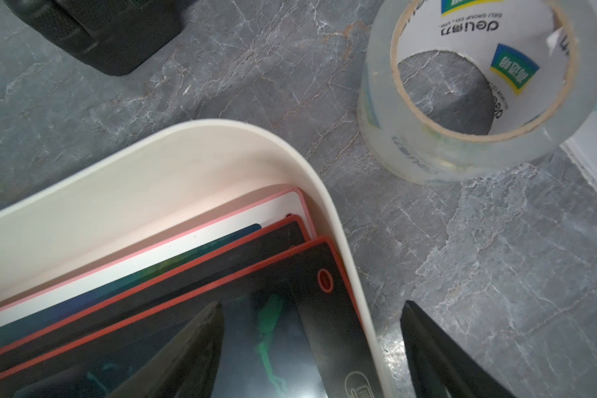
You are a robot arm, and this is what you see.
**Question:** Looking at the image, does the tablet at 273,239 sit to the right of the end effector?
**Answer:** no

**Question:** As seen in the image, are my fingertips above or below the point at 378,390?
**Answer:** above

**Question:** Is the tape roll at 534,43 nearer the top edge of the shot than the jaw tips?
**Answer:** yes

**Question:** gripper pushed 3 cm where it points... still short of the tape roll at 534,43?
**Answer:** yes

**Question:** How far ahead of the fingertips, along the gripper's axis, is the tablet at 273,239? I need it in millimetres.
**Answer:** about 40 mm

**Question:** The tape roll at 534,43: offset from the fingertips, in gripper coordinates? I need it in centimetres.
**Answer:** right: 10.9 cm, up: 10.1 cm and forward: 6.8 cm

